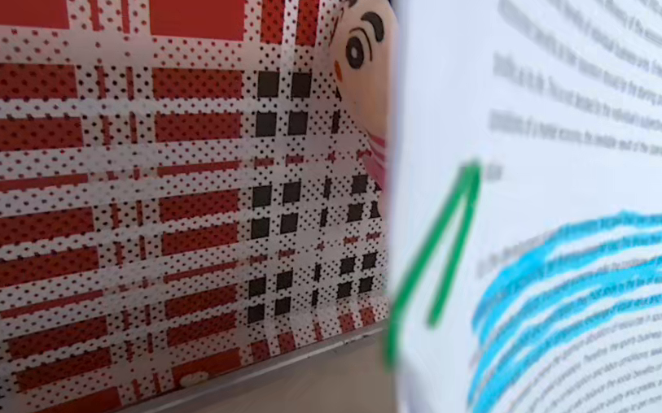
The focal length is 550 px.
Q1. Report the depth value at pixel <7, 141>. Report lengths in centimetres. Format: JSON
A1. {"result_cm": 46.1}

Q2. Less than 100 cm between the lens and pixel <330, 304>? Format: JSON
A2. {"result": true}

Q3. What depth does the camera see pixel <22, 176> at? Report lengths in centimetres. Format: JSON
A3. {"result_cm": 47.6}

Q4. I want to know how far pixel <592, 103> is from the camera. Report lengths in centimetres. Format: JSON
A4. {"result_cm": 11.0}

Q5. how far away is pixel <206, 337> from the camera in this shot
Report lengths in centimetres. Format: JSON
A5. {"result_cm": 62.5}

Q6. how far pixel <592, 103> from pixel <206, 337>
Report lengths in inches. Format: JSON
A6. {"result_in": 22.3}

